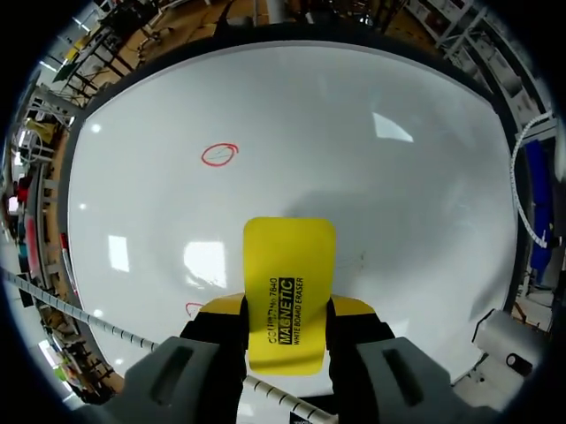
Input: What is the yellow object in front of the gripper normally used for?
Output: It is used for wiping marker off a whiteboard.
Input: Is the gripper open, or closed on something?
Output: Closed on an object
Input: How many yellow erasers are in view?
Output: There is one yellow eraser.
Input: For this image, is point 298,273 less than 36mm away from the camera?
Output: no
